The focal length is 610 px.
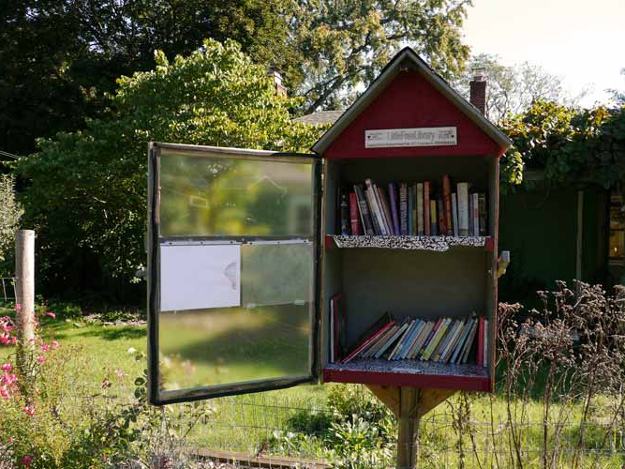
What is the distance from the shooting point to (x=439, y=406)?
17.9 ft

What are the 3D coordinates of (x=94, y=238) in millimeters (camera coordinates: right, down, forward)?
(-4964, 96, 13934)

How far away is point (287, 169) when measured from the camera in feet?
10.3

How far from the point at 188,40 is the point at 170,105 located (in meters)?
8.36

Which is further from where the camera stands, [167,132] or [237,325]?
[167,132]

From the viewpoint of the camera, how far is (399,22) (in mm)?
22481

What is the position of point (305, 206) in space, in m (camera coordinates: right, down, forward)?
(-0.04, -0.14, 3.19)

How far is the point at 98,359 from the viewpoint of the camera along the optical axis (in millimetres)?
7814

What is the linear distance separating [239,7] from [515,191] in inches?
427

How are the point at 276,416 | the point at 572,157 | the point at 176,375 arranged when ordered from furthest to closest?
the point at 572,157
the point at 276,416
the point at 176,375

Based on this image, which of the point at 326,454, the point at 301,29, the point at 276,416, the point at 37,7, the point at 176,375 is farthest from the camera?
the point at 301,29

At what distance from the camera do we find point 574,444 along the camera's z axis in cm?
403

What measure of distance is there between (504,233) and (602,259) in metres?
1.53

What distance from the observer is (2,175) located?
14051mm

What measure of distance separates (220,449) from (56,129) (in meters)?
15.2

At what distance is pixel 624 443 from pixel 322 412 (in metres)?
2.16

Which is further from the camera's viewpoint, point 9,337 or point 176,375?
point 9,337

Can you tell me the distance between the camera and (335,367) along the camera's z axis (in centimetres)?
326

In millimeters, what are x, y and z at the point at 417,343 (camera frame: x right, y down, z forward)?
(599, 623, 3504)

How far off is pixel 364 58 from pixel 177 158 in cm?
2089

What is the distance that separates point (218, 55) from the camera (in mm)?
9128

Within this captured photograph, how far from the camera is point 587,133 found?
7810 millimetres

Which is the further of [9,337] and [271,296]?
[9,337]
